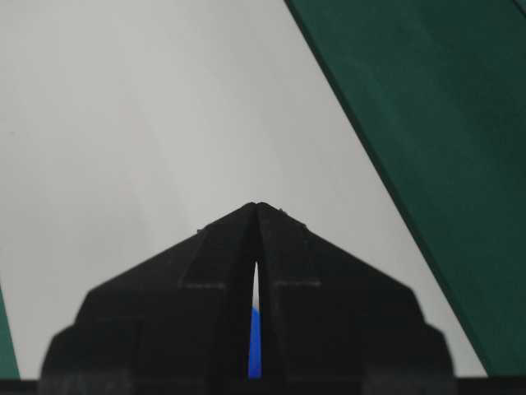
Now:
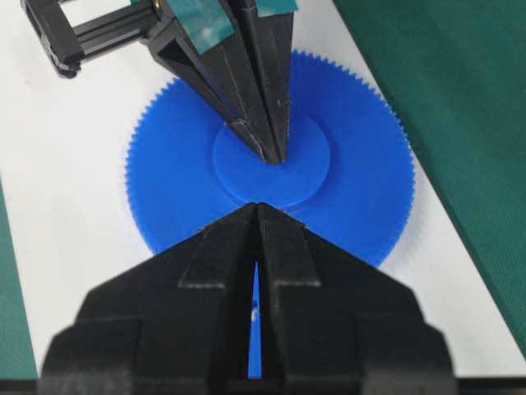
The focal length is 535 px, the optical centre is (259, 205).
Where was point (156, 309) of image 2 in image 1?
on the gripper
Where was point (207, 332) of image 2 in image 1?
on the gripper
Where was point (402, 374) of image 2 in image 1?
on the gripper
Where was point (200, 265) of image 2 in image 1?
on the gripper
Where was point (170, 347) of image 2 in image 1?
on the gripper
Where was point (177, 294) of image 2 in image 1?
on the gripper
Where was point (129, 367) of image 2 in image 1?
on the gripper
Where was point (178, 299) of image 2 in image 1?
on the gripper
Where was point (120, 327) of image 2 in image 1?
on the gripper
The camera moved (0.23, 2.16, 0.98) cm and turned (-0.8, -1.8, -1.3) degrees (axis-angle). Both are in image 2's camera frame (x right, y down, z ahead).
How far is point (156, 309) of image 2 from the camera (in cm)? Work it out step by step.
In image 1: it moves with the camera, so can't triangulate
Depth ≈ 7.9 cm
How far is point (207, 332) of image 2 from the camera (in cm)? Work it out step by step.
In image 1: it moves with the camera, so can't triangulate
Depth ≈ 7.3 cm
